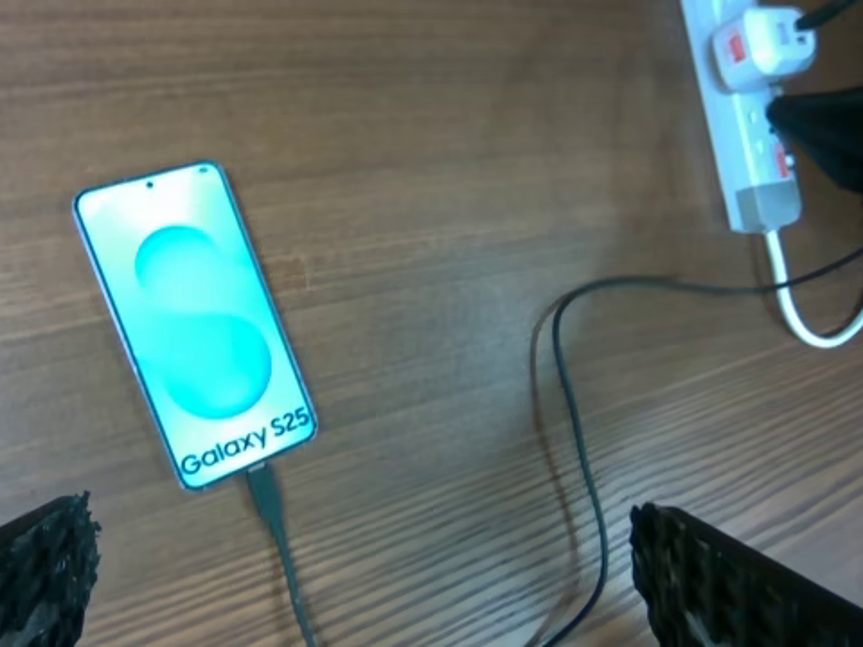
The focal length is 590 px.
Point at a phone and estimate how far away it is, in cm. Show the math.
Position in the image: (157, 221)
Edge pixels: (143, 176), (251, 464)
Span in pixels = √((251 - 143)² + (464 - 176)²) = 308 px
Actual span ≈ 14.4 cm
Depth = focal length · actual span / span in pixels = 590 · 14.4 / 308 = 27.6 cm
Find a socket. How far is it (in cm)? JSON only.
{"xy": [754, 155], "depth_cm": 41.8}
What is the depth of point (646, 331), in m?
0.39
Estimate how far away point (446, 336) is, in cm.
33.3
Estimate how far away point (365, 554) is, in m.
0.30
